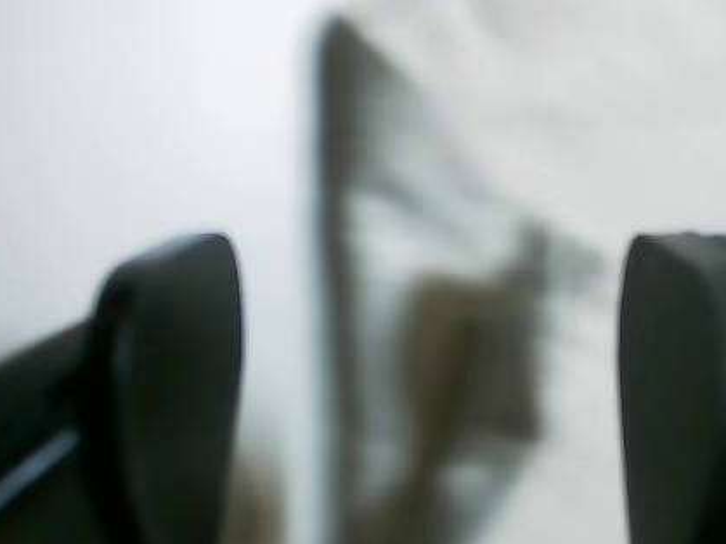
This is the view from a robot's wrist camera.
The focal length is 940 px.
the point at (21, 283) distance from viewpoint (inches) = 5.2
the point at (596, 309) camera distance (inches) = 6.8
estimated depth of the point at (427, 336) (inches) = 6.2
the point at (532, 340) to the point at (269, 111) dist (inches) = 2.4
